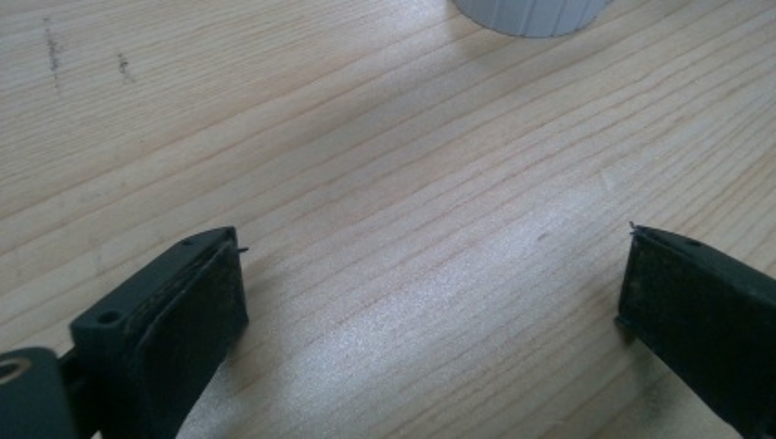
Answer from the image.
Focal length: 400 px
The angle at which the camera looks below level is 64 deg.
